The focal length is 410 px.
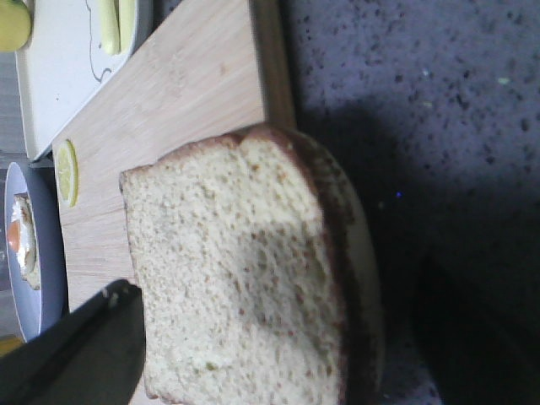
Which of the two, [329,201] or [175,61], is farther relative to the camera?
[175,61]

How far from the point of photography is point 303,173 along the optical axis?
115 millimetres

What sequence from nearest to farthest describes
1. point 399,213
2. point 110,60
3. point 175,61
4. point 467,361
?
point 467,361 < point 399,213 < point 175,61 < point 110,60

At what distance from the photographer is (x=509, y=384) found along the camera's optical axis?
0.073 meters

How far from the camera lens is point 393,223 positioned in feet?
0.437

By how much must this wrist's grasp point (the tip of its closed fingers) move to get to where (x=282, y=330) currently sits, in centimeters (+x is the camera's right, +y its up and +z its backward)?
(0.1, -1.0, -0.9)

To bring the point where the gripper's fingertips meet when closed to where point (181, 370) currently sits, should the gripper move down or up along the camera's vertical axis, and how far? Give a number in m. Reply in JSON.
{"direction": "down", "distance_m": 0.044}

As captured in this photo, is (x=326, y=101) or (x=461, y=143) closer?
(x=461, y=143)

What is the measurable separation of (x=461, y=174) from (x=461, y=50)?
0.111 feet

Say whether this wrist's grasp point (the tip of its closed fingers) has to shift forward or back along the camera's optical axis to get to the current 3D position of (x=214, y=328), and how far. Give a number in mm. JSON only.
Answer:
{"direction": "forward", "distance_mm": 39}

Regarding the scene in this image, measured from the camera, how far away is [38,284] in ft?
1.530

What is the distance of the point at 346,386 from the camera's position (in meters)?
0.109

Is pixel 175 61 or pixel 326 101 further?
pixel 175 61

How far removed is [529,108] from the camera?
0.337 feet

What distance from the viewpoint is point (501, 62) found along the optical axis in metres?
0.107

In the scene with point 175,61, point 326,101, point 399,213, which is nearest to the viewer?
point 399,213

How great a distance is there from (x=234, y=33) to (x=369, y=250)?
0.332 ft

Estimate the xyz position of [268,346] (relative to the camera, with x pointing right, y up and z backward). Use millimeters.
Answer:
(0, -48, -131)

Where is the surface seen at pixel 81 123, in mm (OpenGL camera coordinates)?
(-145, 54, -325)

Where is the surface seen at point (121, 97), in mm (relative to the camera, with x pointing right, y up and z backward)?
(-91, 59, -260)

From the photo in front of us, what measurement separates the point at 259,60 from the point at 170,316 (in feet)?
0.380

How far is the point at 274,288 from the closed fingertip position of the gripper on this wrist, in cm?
1.1

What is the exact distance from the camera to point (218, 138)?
14.5 centimetres

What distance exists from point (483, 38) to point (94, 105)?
0.261 metres

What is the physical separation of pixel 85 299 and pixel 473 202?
0.322 metres

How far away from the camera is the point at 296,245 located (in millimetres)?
119
